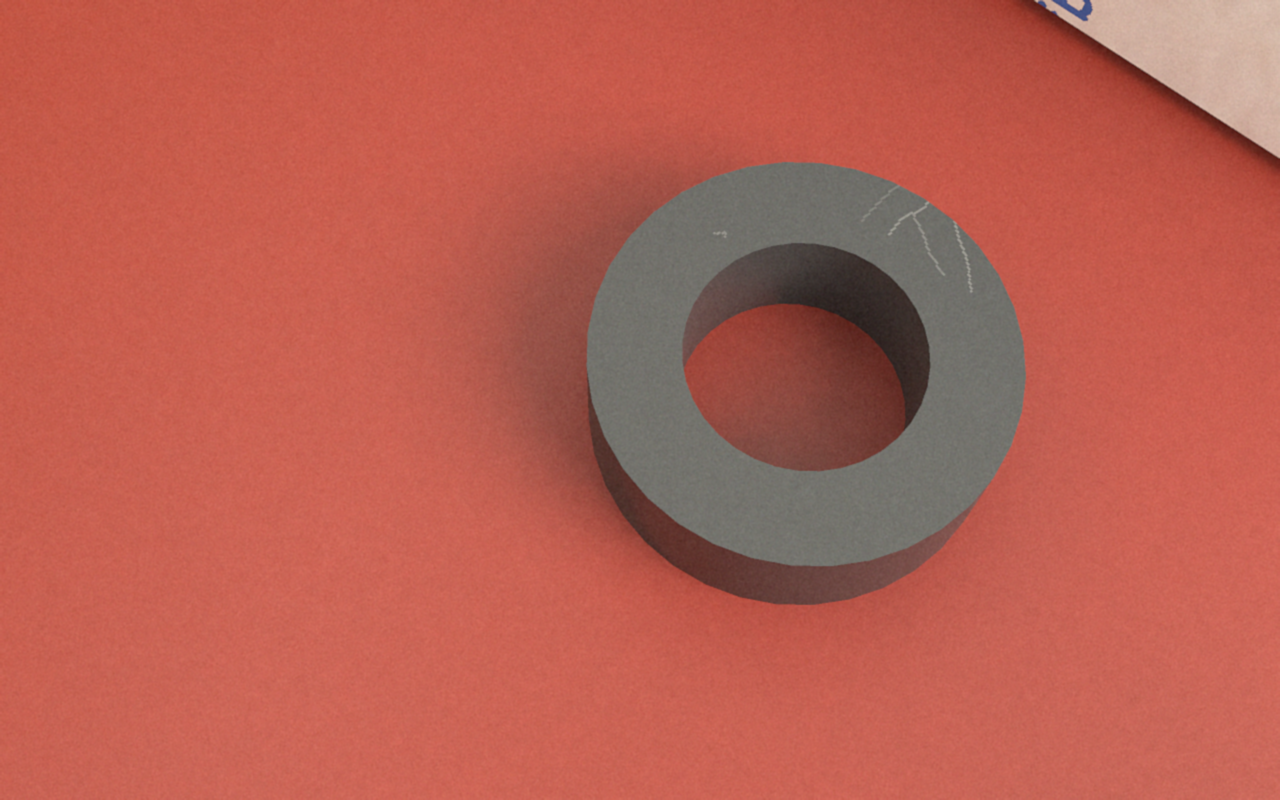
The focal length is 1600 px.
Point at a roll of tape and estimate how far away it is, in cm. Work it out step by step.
Position in the image: (845, 272)
Endpoints: (806, 163), (806, 604)
Apparent size = 604 - 163 = 441 px
Real size: about 5.9 cm
Distance = focal length * real size / apparent size = 1600 * 5.9 / 441 = 21.4 cm
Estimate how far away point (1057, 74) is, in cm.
24.4
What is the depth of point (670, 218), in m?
0.212
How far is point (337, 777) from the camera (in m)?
0.204
